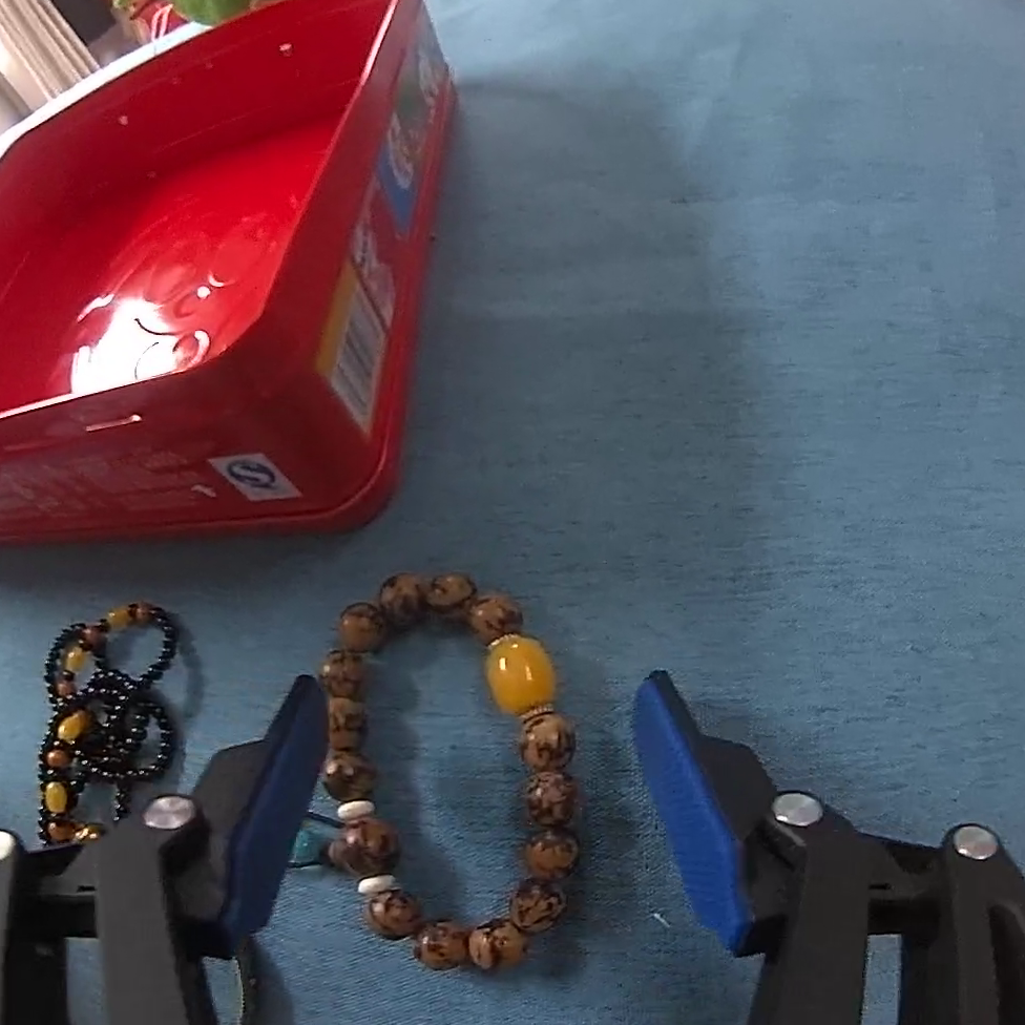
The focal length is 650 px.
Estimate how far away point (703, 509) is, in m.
0.142
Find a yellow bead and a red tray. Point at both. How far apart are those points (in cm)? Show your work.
Yellow bead: at (519, 664), depth ≈ 12.7 cm
Red tray: at (163, 322), depth ≈ 22.2 cm
Gap across the image ≈ 16.9 cm
Depth gap = 22.2 − 12.7 = 9.5 cm
Total distance = √(gap across the image² + depth gap²) = √(16.9² + 9.5²) = 19.4 cm
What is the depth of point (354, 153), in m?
0.135
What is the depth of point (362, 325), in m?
0.143
